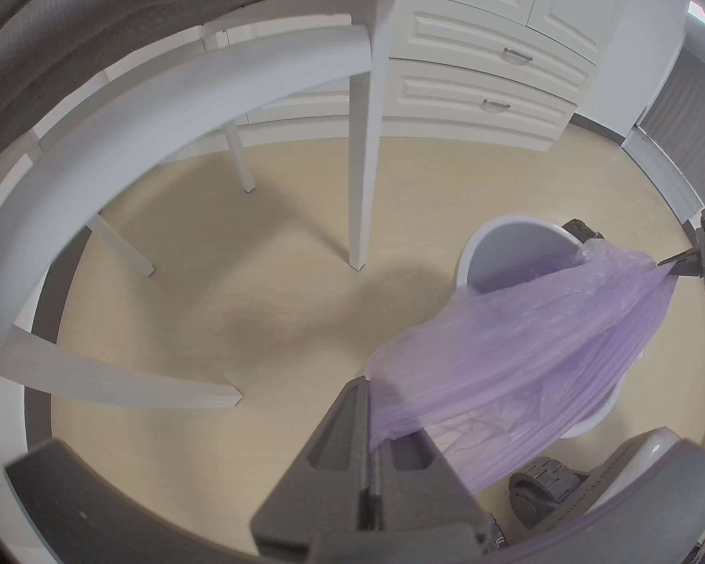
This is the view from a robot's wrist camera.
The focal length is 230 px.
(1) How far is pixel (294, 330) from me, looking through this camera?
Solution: 15.7 inches
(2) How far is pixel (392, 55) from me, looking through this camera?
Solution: 16.8 inches
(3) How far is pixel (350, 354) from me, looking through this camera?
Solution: 15.1 inches
